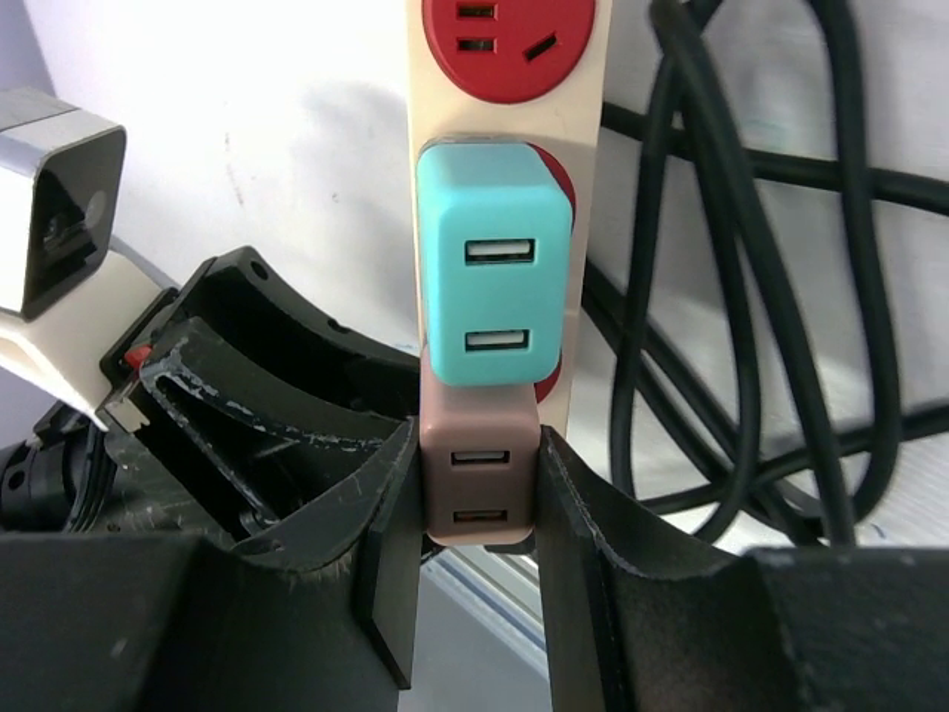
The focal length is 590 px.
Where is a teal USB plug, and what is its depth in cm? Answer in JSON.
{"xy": [496, 215], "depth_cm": 10.1}
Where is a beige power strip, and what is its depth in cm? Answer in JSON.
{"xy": [558, 122], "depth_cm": 12.2}
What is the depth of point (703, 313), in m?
0.185
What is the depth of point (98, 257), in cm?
16.4
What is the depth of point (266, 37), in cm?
26.5
